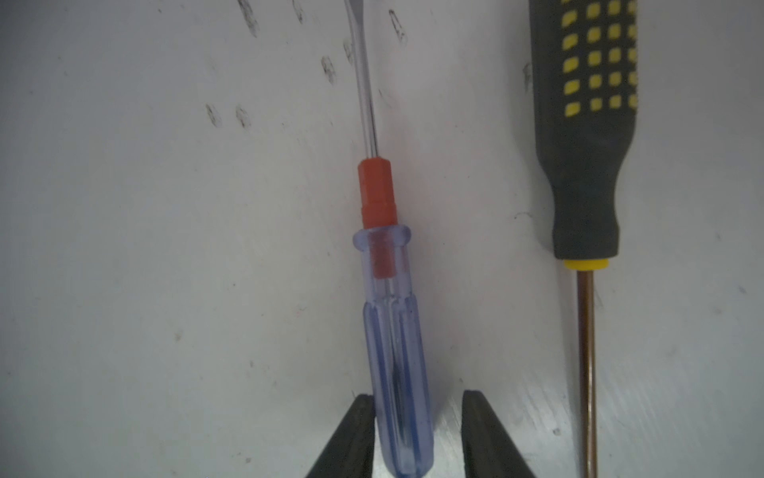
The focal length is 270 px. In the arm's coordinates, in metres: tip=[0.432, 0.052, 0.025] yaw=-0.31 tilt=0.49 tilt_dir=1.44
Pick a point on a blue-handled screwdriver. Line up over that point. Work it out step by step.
Blue-handled screwdriver: pixel (392, 351)
Going straight down, the gripper lands at: (414, 403)
Gap right in the image ≈ -0.007 m
Gap up in the image ≈ 0.019 m
Image right, in the arm's axes = (cos(yaw), sin(yaw)) = (cos(-0.31), sin(-0.31)) = (0.952, -0.305)
Image up, in the arm's axes = (-sin(yaw), cos(yaw)) = (0.305, 0.952)
Move = gap right × image right + gap up × image up = -0.007 × (0.952, -0.305) + 0.019 × (0.305, 0.952) = (-0.001, 0.020) m
New position = tip + move = (0.432, 0.052) + (-0.001, 0.020) = (0.431, 0.072) m
Length of the move = √((-0.001)² + 0.020²) = 0.02002 m
Lined up to begin with (within 0.02 m)? 0.02002 ≥ 0.02, so no
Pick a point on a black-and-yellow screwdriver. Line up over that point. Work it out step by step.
Black-and-yellow screwdriver: pixel (585, 166)
Going straight down, the gripper lands at: (414, 403)
Gap right in the image ≈ 0.051 m
Gap up in the image ≈ 0.075 m
Image right, in the arm's axes = (cos(yaw), sin(yaw)) = (cos(-0.31), sin(-0.31)) = (0.952, -0.305)
Image up, in the arm's axes = (-sin(yaw), cos(yaw)) = (0.305, 0.952)
Move = gap right × image right + gap up × image up = 0.051 × (0.952, -0.305) + 0.075 × (0.305, 0.952) = (0.071, 0.056) m
New position = tip + move = (0.432, 0.052) + (0.071, 0.056) = (0.503, 0.108) m
Length of the move = √(0.071² + 0.056²) = 0.090 m
Lined up to begin with (within 0.02 m)? 0.090 ≥ 0.02, so no
